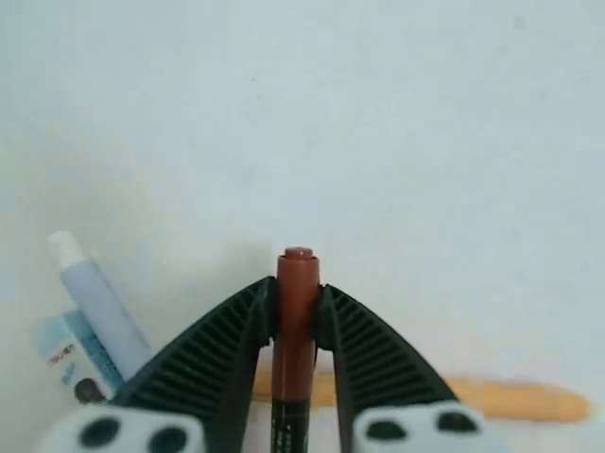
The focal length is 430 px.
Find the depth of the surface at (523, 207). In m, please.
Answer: 0.156 metres
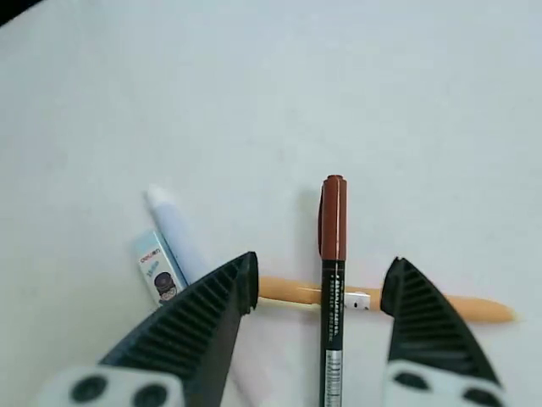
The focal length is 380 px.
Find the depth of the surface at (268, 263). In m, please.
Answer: 0.210 metres
